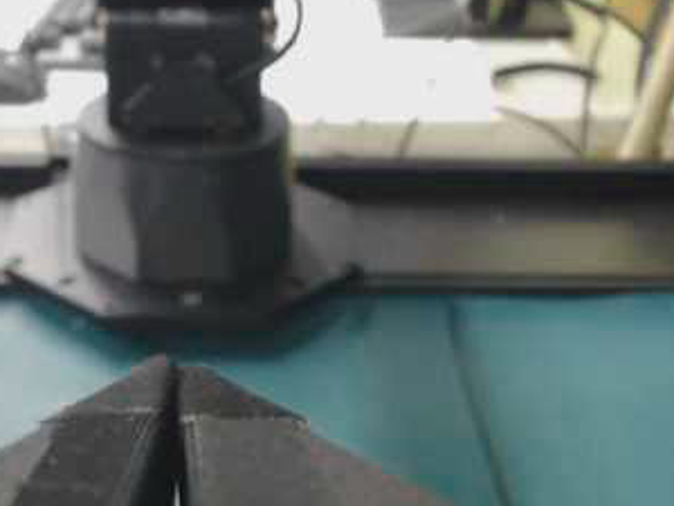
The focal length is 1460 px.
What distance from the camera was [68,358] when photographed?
740 millimetres

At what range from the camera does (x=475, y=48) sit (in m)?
1.242

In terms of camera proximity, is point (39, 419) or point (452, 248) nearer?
point (39, 419)

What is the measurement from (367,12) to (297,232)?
52.6 cm

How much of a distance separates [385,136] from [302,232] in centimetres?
25.5

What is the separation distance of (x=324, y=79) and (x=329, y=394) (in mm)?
488

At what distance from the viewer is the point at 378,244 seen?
0.863 meters

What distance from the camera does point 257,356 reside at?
2.429 ft

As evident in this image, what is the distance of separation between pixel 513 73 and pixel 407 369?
51.8 cm

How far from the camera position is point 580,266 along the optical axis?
0.857 metres

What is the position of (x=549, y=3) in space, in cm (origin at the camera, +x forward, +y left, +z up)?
(134.1, -18.7, 22.0)

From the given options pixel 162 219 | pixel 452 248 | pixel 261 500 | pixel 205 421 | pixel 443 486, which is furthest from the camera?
pixel 452 248

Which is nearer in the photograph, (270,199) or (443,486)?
(443,486)

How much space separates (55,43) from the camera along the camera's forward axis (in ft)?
3.920

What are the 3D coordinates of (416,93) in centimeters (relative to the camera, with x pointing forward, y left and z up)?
(114.3, -6.0, 12.2)

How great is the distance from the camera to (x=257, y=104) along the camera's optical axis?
2.412 ft

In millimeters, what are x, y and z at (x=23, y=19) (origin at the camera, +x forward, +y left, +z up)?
(1246, 268, 200)

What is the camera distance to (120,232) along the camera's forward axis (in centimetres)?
75.4

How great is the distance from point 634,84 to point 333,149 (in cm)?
29.0

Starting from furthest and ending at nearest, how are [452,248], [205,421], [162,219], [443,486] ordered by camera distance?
[452,248] → [162,219] → [443,486] → [205,421]

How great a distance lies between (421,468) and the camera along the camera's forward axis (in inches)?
26.12

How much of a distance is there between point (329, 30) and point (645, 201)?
40.7 centimetres

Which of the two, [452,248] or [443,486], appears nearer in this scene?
[443,486]
